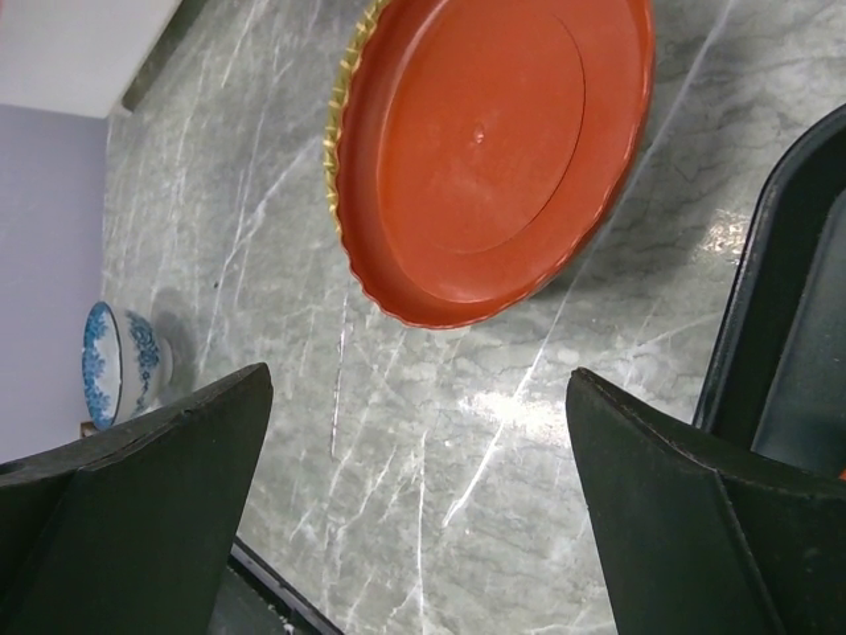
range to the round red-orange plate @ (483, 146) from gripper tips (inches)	5
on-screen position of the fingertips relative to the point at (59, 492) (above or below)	above
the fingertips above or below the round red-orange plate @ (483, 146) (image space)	below
